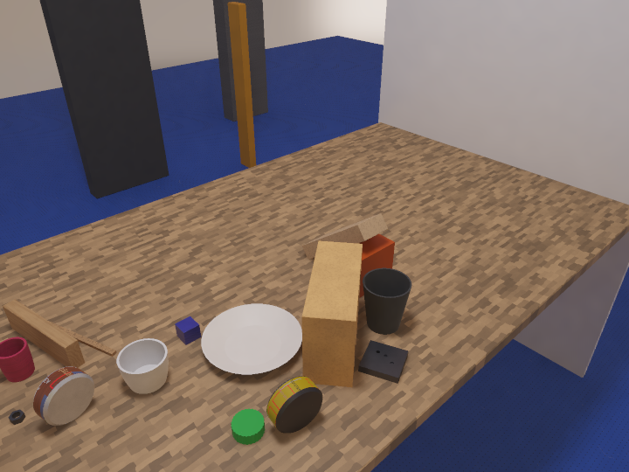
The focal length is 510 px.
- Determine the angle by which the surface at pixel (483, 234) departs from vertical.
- 90 deg
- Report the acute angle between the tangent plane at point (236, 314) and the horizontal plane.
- 33 deg
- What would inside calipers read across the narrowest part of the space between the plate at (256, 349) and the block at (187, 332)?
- 0.011 m
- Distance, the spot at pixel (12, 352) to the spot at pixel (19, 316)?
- 0.070 m
